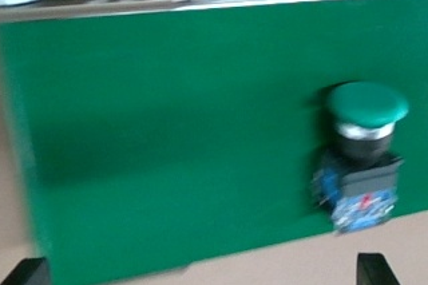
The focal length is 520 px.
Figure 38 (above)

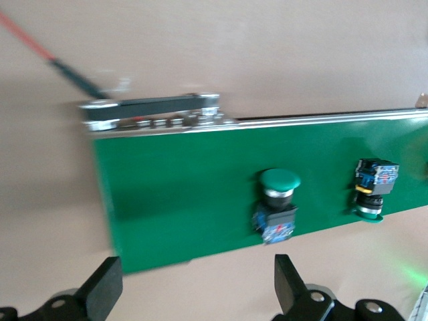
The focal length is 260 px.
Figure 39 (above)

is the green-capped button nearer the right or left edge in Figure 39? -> Right.
